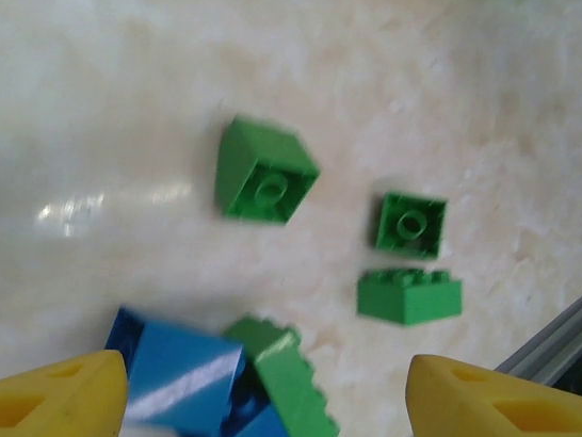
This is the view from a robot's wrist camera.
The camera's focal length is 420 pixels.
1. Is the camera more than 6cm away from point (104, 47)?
yes
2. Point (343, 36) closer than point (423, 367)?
no
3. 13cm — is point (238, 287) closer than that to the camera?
no
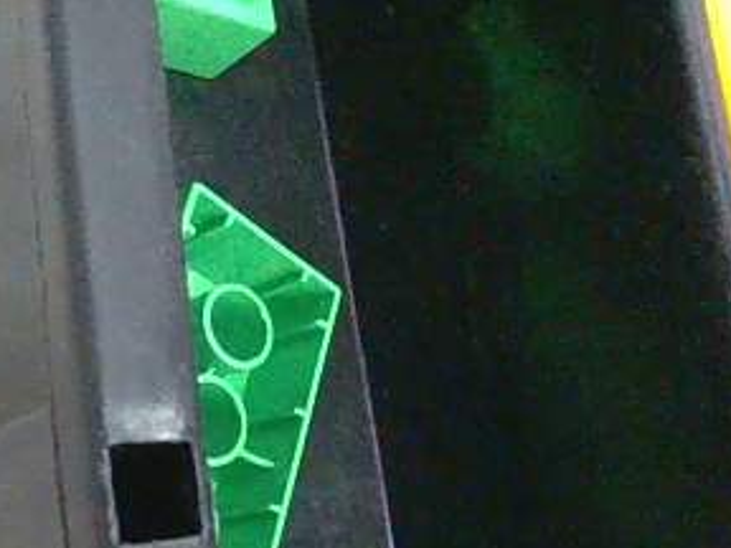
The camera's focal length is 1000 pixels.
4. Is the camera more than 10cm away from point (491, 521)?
yes
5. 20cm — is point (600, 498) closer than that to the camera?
yes
